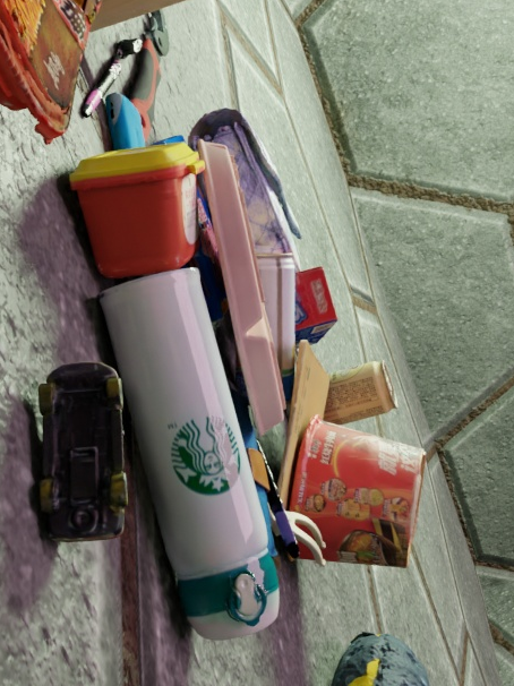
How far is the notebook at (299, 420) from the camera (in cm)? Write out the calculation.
Endpoints: (312, 346), (288, 509)
Actual size ≈ 15.4 cm
Apparent size = sqrt((312 - 288)^2 + (509 - 346)^2) = 165 px
Focal length ≈ 1040 px
Depth = focal length * actual size / apparent size = 1040 * 15.4 / 165 = 97.1 cm
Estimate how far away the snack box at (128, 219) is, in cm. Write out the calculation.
Endpoints: (136, 148), (136, 277)
Actual size ≈ 8.6 cm
Apparent size = 277 - 148 = 129 px
Depth = focal length * actual size / apparent size = 1040 * 8.6 / 129 = 69.3 cm
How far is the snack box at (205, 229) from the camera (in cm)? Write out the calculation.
Endpoints: (169, 136), (228, 322)
Actual size ≈ 16.8 cm
Apparent size = sqrt((228 - 169)^2 + (322 - 136)^2) = 195 px
Depth = focal length * actual size / apparent size = 1040 * 16.8 / 195 = 89.6 cm
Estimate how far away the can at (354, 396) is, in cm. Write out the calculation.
Endpoints: (322, 404), (389, 384)
Actual size ≈ 7.7 cm
Apparent size = sqrt((389 - 322)^2 + (404 - 384)^2) = 70 px
Depth = focal length * actual size / apparent size = 1040 * 7.7 / 70 = 114.4 cm
